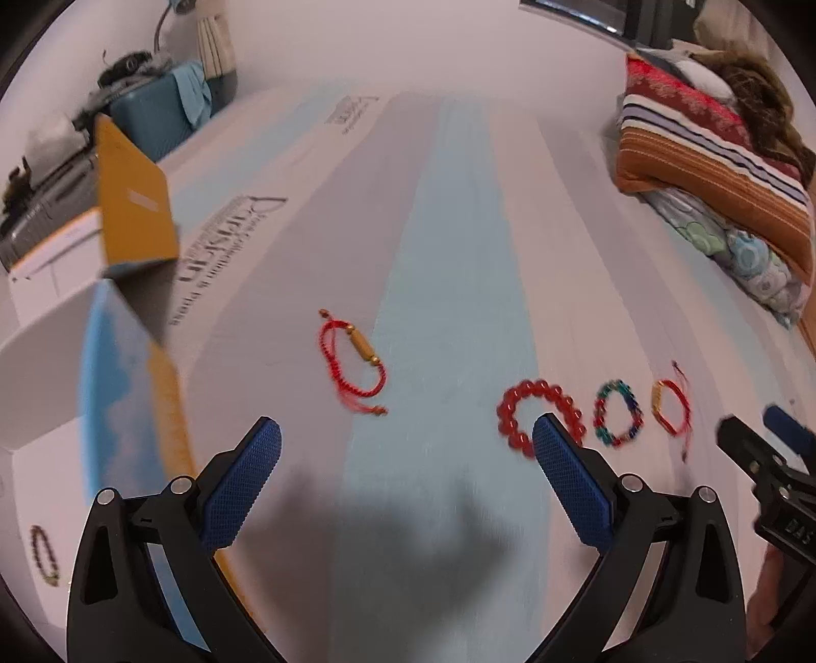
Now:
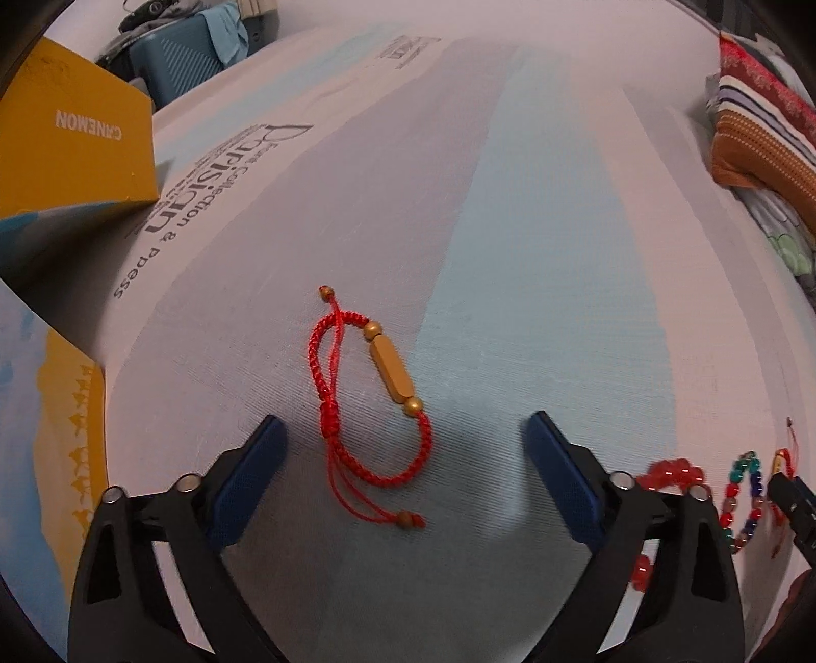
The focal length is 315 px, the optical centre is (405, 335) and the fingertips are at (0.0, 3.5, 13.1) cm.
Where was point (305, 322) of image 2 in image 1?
[313, 329]
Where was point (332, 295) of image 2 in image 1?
[327, 313]
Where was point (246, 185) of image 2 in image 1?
[251, 248]
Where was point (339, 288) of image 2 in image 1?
[329, 310]
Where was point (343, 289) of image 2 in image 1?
[331, 310]
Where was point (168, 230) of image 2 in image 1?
[200, 280]
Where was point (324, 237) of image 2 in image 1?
[314, 282]
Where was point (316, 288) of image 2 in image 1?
[317, 311]
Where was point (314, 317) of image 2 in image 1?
[319, 326]
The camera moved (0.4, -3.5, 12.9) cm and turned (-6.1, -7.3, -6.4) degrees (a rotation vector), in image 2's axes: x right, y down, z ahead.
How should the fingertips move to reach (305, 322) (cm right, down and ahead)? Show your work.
Match in image 1: (313, 329)
Lens distortion: small
Corrected for the turn = (313, 329) rotated by (6.1, 7.3, 6.4) degrees = (358, 288)
Parallax in x = 358 - 305 = 53 px
Pixels from centre = 358 - 405 = -47 px
Depth = (focal length × move right - pixels from centre × move ahead) / parallax = (315 × 0.4 - (-47) × 12.9) / 53 = (126 - (-606.3)) / 53 = 732.3 / 53 = 13.8 cm
Right of the camera ≈ -4.6 cm
Down from the camera ≈ -0.6 cm
Offset = (right, down, depth) - fingertips = (-4.6, -0.6, 13.8) - (0.0, 3.5, 13.1) = (-4.6, -4.1, 0.7) cm
Would the fingertips close on that exact spot? no
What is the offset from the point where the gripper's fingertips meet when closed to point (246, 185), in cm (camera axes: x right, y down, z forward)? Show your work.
Match in image 1: (251, 248)
Lens distortion: too large to triangulate
Estimated depth ≈ 21.0 cm
Right of the camera ≈ -12.9 cm
Down from the camera ≈ -12.1 cm
Offset = (right, down, depth) - fingertips = (-12.9, -12.1, 21.0) - (0.0, 3.5, 13.1) = (-12.9, -15.6, 7.9) cm
Would the fingertips close on that exact spot? no
